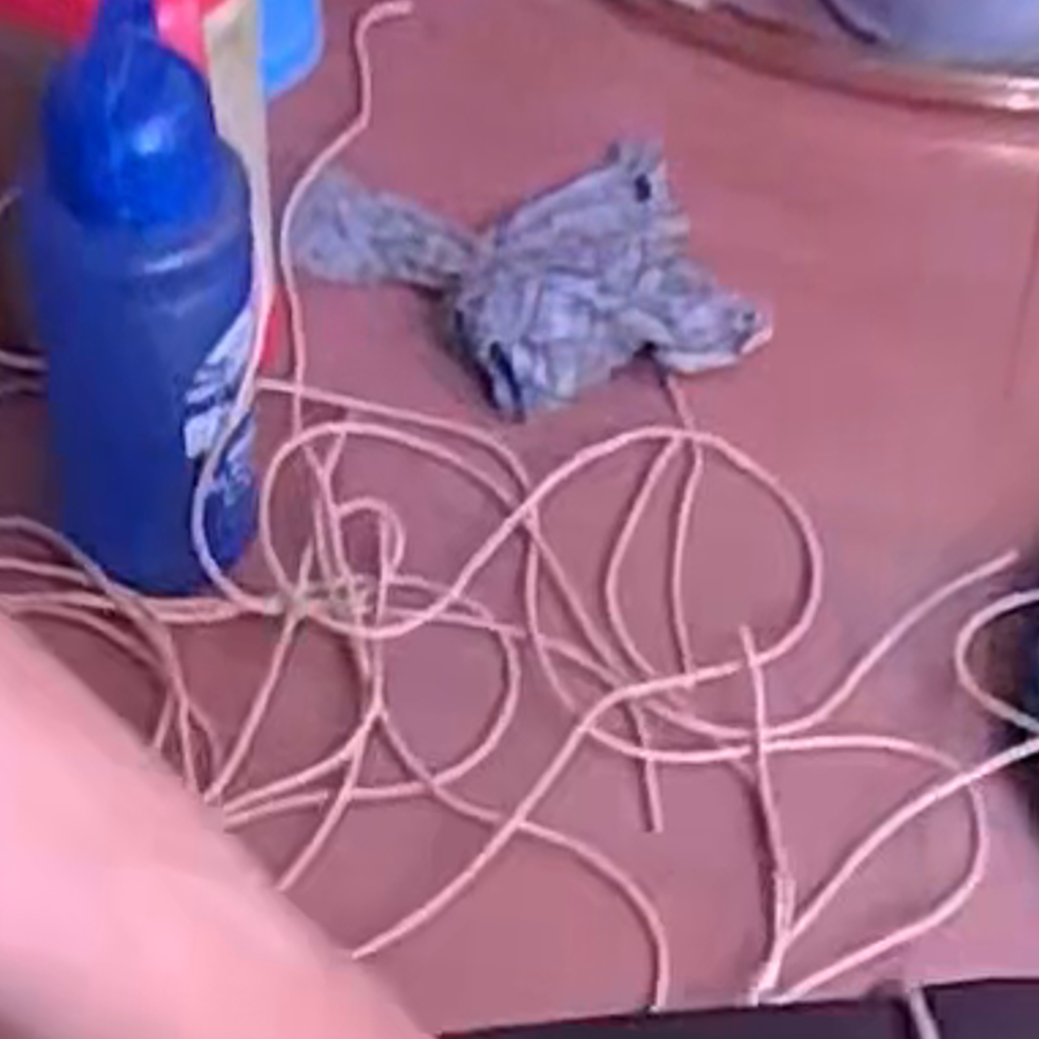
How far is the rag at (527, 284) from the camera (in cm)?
114.2
